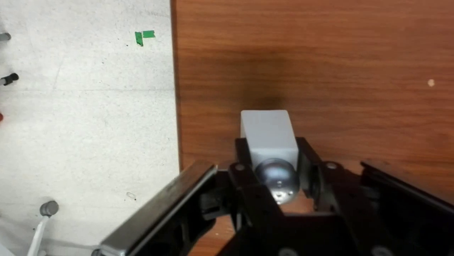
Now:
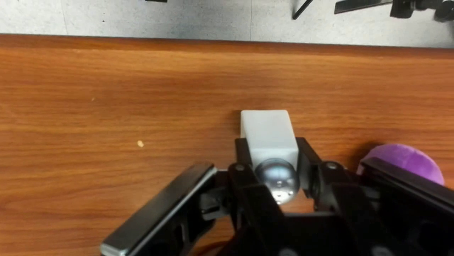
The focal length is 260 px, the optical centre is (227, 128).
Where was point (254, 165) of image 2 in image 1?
on the gripper
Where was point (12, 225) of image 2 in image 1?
hidden
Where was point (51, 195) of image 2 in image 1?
[318, 131]
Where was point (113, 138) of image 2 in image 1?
[404, 75]
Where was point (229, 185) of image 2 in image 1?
on the gripper
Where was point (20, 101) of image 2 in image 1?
[327, 28]
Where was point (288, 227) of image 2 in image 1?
on the gripper
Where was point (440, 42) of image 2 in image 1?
out of view
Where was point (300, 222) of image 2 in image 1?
on the gripper
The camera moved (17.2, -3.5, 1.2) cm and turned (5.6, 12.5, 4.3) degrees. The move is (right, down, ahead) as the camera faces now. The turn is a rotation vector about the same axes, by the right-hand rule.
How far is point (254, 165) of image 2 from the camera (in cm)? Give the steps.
Same point in image 1: it moves with the camera, so can't triangulate
Depth: about 12.7 cm
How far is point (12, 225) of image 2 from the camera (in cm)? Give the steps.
Same point in image 1: hidden, so can't triangulate
Depth: about 21.7 cm
